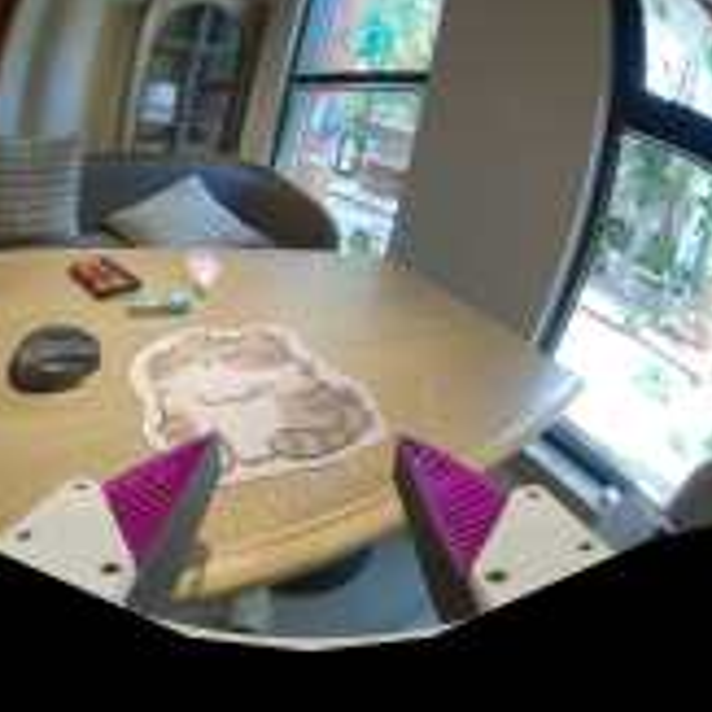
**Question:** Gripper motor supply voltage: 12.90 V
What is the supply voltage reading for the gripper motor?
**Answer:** The gripper motor supply voltage is 12.90 V.

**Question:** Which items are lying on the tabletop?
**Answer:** Cat-shaped flat item, computer mouse, black-and-red box-like item, green-and-blue item, small white bulb-shaped item

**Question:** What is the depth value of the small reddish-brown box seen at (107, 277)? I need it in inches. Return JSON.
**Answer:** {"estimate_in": 19.0}

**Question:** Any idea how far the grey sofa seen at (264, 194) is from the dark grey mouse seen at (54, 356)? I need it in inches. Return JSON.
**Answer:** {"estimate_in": 57.3}

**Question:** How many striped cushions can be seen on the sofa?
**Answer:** There are two striped cushions.

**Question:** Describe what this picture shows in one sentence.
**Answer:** A gripper with purple-lined fingers reaches over a wooden table holding a cat-shaped flat item, a computer mouse and a few small objects, with a sofa and windows behind.

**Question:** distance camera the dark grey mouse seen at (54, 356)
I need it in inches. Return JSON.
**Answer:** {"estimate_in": 11.5}

